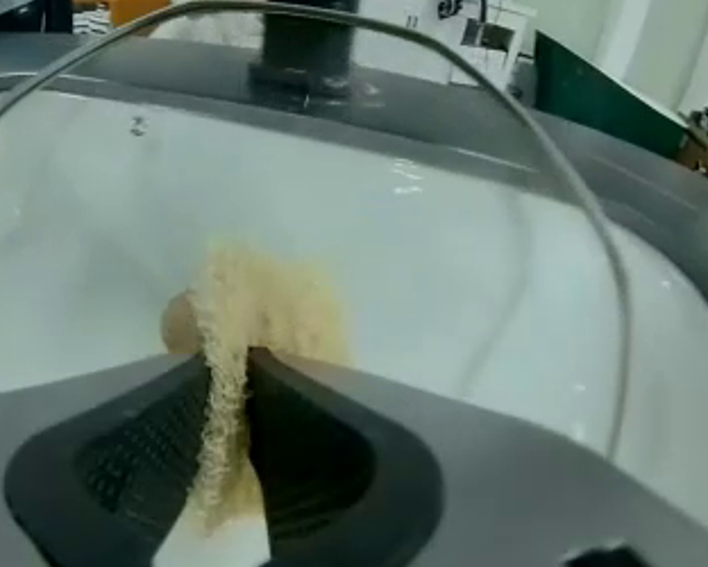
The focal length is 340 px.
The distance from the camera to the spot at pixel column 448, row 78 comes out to 1.84 m.
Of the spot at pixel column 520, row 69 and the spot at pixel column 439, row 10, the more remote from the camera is the spot at pixel column 520, row 69.
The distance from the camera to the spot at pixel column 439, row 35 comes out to 1.64 m.
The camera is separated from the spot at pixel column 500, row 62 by 1.72 m.
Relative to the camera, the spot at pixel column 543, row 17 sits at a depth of 1.91 m.
